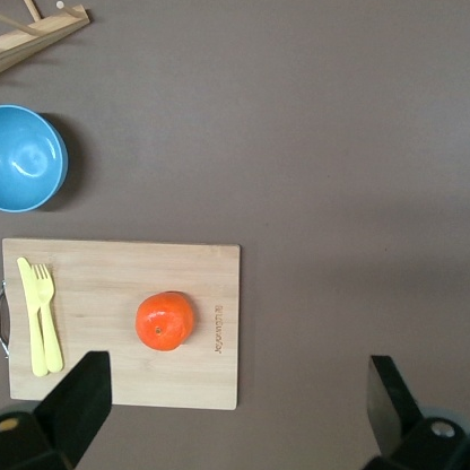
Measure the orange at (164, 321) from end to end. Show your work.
True span ≈ 7.5 cm
Edges: (164, 292), (164, 350)
Apparent span = 350 - 292 = 58 px
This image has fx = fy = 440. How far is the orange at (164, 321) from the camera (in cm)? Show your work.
Depth = focal length × true span / apparent span = 440 × 7.5 / 58 = 56.9 cm
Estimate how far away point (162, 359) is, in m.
0.619
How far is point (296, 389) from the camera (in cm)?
63.2
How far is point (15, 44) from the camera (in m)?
0.548
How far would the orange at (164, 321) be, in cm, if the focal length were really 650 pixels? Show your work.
Depth = focal length × true span / apparent span = 650 × 7.5 / 58 = 84.1 cm
